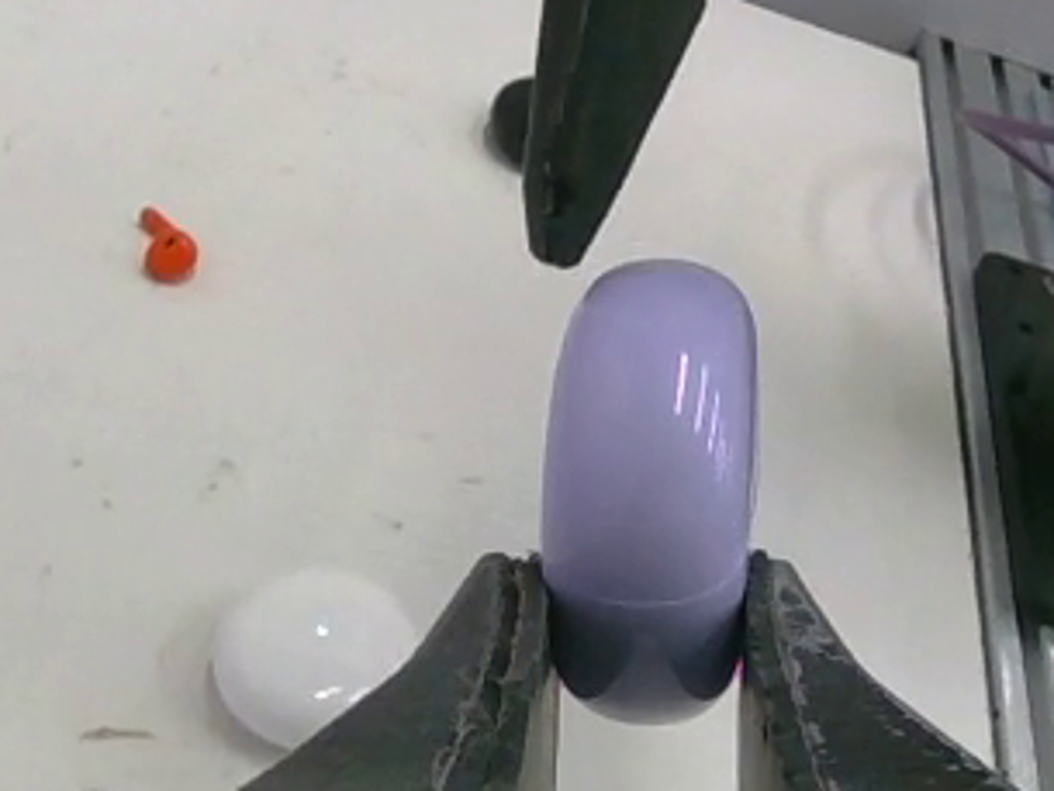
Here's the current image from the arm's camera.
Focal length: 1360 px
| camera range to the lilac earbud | 126 millimetres. |
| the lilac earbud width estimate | 20 millimetres. |
